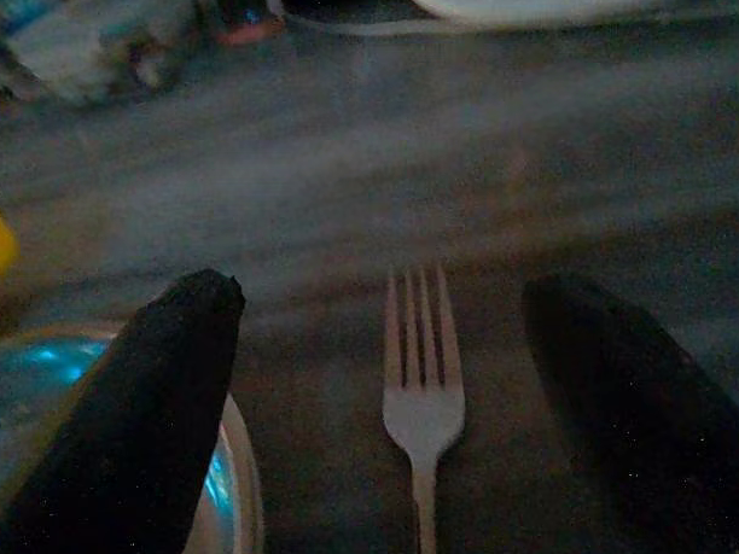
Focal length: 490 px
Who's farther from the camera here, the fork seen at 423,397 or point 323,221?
Point 323,221.
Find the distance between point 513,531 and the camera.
~0.105 m.
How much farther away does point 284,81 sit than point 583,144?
~0.114 m.
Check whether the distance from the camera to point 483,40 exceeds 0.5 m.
No.
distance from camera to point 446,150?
~0.220 m.
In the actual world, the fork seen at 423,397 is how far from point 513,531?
~0.038 m.
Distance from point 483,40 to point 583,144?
~0.130 m.
